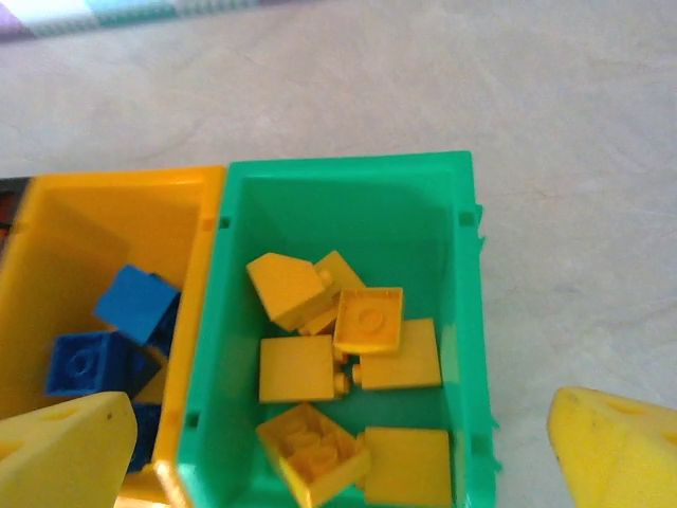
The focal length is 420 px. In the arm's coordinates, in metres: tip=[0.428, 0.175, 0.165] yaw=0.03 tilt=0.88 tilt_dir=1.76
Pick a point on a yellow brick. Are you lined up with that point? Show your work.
Yellow brick: pixel (409, 367)
Spot straight below the gripper: (383, 423)
Error right in the picture: about 0.014 m
Error up in the picture: about 0.026 m
Picture right, in the arm's axes = (cos(yaw), sin(yaw)) = (cos(0.03), sin(0.03)) = (1.000, 0.030)
Picture up, in the arm's axes = (-sin(yaw), cos(yaw)) = (-0.030, 1.000)
Move = error right * picture right + error up * picture up = 0.014 * (1.000, 0.030) + 0.026 * (-0.030, 1.000) = (0.013, 0.026) m
Target = tip + move = (0.428, 0.175) + (0.013, 0.026) = (0.441, 0.201) m
Length of the move = sqrt(0.013^2 + 0.026^2) = 0.029 m
Lined up (within 0.02 m)? 0.029 >= 0.02, so no
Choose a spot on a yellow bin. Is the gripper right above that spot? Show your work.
Yellow bin: pixel (80, 224)
Spot straight below the gripper: (383, 423)
Error right in the picture: about -0.175 m
Error up in the picture: about 0.111 m
Picture right, in the arm's axes = (cos(yaw), sin(yaw)) = (cos(0.03), sin(0.03)) = (1.000, 0.030)
Picture up, in the arm's axes = (-sin(yaw), cos(yaw)) = (-0.030, 1.000)
Move = error right * picture right + error up * picture up = -0.175 * (1.000, 0.030) + 0.111 * (-0.030, 1.000) = (-0.178, 0.106) m
Target = tip + move = (0.428, 0.175) + (-0.178, 0.106) = (0.250, 0.281) m
Length of the move = sqrt((-0.178)^2 + 0.106^2) = 0.207 m
Lined up (within 0.02 m)? 0.207 >= 0.02, so no
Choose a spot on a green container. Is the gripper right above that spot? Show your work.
Green container: pixel (400, 216)
Spot straight below the gripper: (383, 423)
Error right in the picture: about 0.014 m
Error up in the picture: about 0.104 m
Picture right, in the arm's axes = (cos(yaw), sin(yaw)) = (cos(0.03), sin(0.03)) = (1.000, 0.030)
Picture up, in the arm's axes = (-sin(yaw), cos(yaw)) = (-0.030, 1.000)
Move = error right * picture right + error up * picture up = 0.014 * (1.000, 0.030) + 0.104 * (-0.030, 1.000) = (0.011, 0.104) m
Target = tip + move = (0.428, 0.175) + (0.011, 0.104) = (0.439, 0.279) m
Length of the move = sqrt(0.011^2 + 0.104^2) = 0.105 m
Lined up (within 0.02 m)? 0.105 >= 0.02, so no
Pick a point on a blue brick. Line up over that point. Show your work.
Blue brick: pixel (140, 304)
Spot straight below the gripper: (383, 423)
Error right in the picture: about -0.122 m
Error up in the picture: about 0.058 m
Picture right, in the arm's axes = (cos(yaw), sin(yaw)) = (cos(0.03), sin(0.03)) = (1.000, 0.030)
Picture up, in the arm's axes = (-sin(yaw), cos(yaw)) = (-0.030, 1.000)
Move = error right * picture right + error up * picture up = -0.122 * (1.000, 0.030) + 0.058 * (-0.030, 1.000) = (-0.124, 0.054) m
Target = tip + move = (0.428, 0.175) + (-0.124, 0.054) = (0.304, 0.229) m
Length of the move = sqrt((-0.124)^2 + 0.054^2) = 0.135 m
Lined up to begin with (within 0.02 m)? 0.135 >= 0.02, so no
